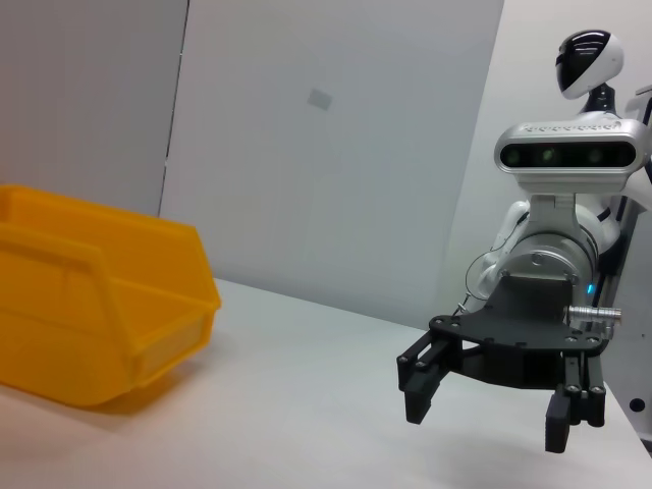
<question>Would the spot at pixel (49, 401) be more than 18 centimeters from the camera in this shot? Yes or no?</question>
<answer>yes</answer>
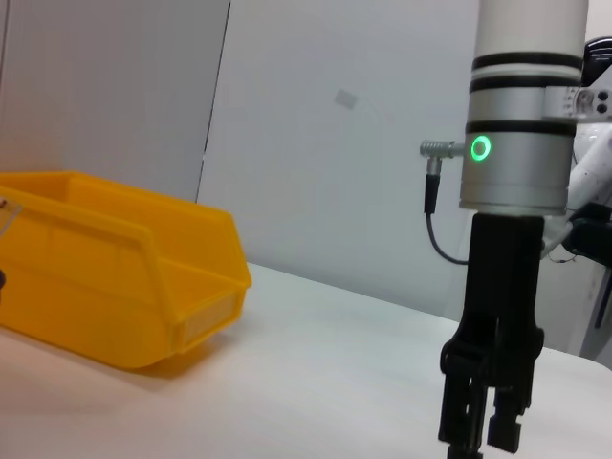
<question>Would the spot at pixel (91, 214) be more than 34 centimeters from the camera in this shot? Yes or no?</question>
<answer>yes</answer>
